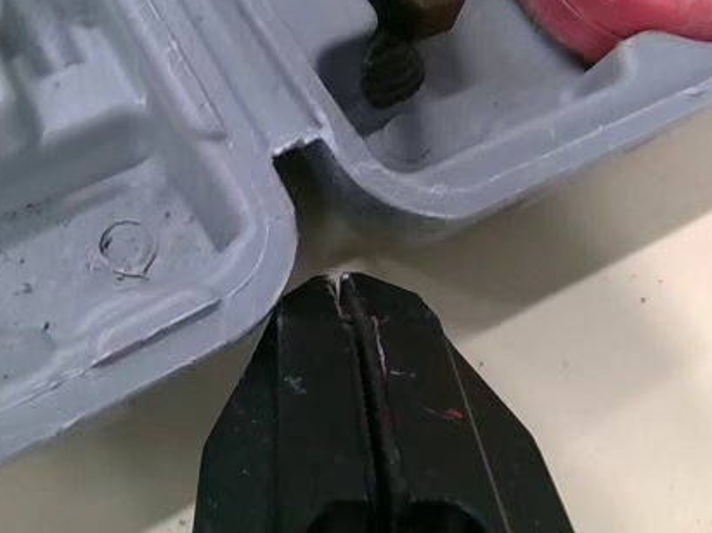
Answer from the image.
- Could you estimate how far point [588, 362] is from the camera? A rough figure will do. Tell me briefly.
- From the viewpoint of this photo, point [588, 362] is 11 centimetres away.
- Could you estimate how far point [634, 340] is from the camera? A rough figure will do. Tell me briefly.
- From the viewpoint of this photo, point [634, 340] is 12 centimetres away.
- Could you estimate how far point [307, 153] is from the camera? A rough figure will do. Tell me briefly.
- From the viewpoint of this photo, point [307, 153] is 9 centimetres away.
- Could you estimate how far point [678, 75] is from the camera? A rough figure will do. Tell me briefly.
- From the viewpoint of this photo, point [678, 75] is 11 centimetres away.
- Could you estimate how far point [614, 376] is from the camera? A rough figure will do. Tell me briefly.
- From the viewpoint of this photo, point [614, 376] is 12 centimetres away.
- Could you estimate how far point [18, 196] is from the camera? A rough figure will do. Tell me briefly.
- From the viewpoint of this photo, point [18, 196] is 9 centimetres away.
